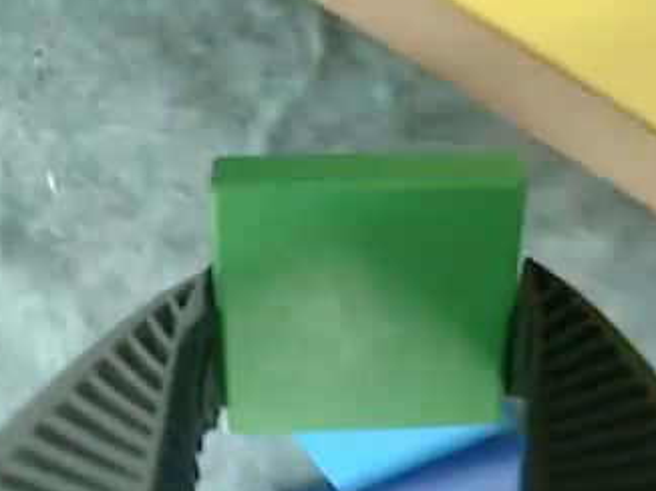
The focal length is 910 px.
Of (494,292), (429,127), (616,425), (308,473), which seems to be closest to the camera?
(616,425)

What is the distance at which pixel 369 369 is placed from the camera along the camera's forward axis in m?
0.12

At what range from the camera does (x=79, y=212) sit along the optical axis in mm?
154

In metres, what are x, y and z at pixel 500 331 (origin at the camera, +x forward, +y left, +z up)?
(0.120, -0.022, -0.011)

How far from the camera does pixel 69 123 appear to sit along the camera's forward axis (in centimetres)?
14.4

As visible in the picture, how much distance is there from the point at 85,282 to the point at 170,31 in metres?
0.05

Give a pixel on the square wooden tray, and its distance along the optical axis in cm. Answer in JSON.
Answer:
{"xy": [558, 107], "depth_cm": 12.9}

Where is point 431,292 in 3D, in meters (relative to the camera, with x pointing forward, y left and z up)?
(0.117, -0.013, -0.006)

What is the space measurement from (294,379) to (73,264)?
0.06 meters

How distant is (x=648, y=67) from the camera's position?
12.3 cm

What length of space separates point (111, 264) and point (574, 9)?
8.9 centimetres

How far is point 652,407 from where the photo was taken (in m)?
0.10

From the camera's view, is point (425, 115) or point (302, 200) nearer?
point (302, 200)

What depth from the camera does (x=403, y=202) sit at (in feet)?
0.36

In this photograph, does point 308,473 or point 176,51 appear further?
point 308,473

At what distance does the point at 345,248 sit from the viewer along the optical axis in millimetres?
113

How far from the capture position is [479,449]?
16.8 cm

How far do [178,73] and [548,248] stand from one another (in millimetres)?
67
